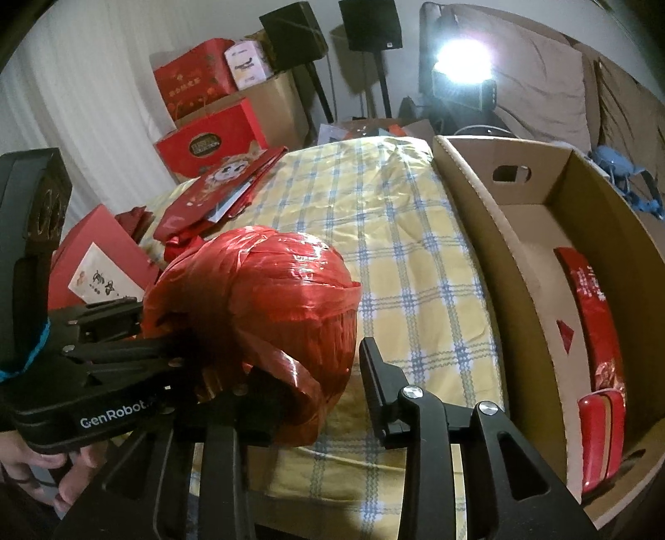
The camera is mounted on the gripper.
How far is the spot at x=201, y=196 from where the picture was taken? A rough figure will do. ~31 centimeters
the spot at x=487, y=350 further than 7 centimeters from cam
Return a boolean. true
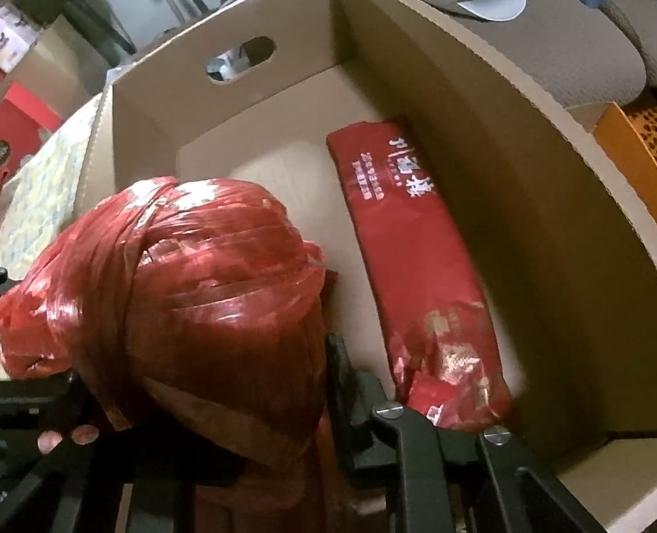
How far is the spot at x=354, y=226 from where the picture was taken? A rough figure will do. ~23 centimeters
the spot at x=217, y=359 further than 17 centimeters from cam
Return a boolean. false
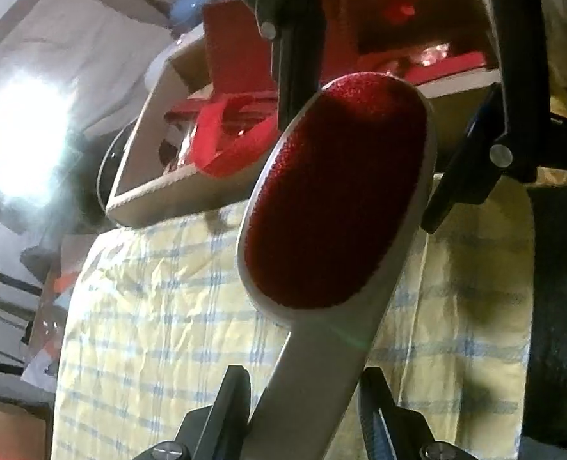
How far is the spot at x=2, y=354 from where the picture was taken? A rough figure will do. ~90 centimeters
the spot at x=6, y=185 further than 40 centimeters from cam
Return a boolean. true
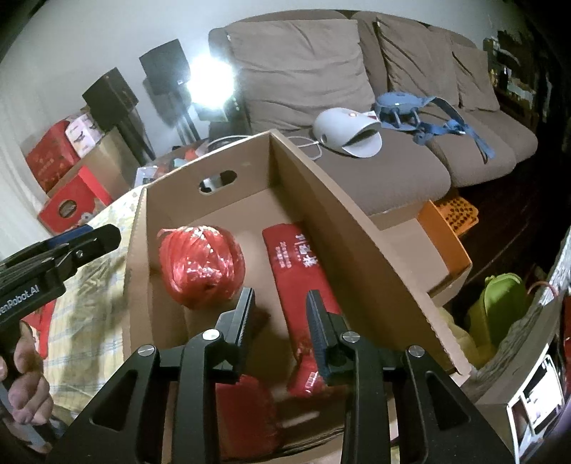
How far is the spot at x=442, y=212 from where the picture was taken? A rough figure will do. ~72 centimeters
the spot at x=393, y=64 further than 30 centimeters from cam
Return a boolean. true
